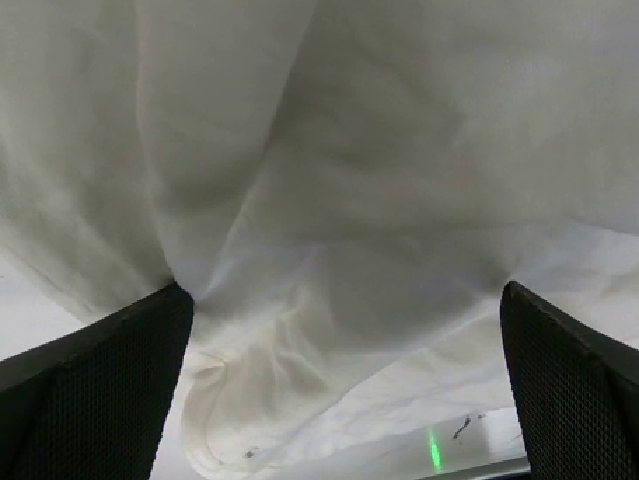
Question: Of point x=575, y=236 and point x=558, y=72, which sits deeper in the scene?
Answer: point x=575, y=236

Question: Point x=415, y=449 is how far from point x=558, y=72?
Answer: 21.2 cm

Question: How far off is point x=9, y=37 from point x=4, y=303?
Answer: 8.4 cm

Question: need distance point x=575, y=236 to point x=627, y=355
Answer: 4.6 cm

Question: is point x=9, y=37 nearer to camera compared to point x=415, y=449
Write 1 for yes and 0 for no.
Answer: 1

